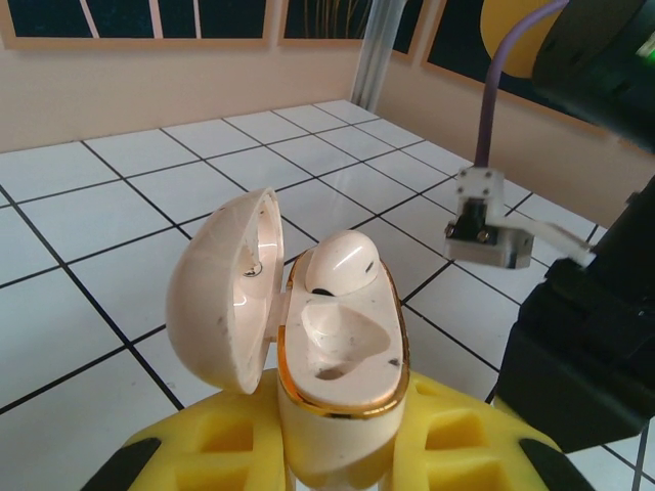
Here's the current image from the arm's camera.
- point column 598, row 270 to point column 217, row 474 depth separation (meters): 0.124
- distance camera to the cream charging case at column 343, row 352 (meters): 0.071
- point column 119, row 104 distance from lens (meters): 0.484
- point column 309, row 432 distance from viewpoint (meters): 0.061
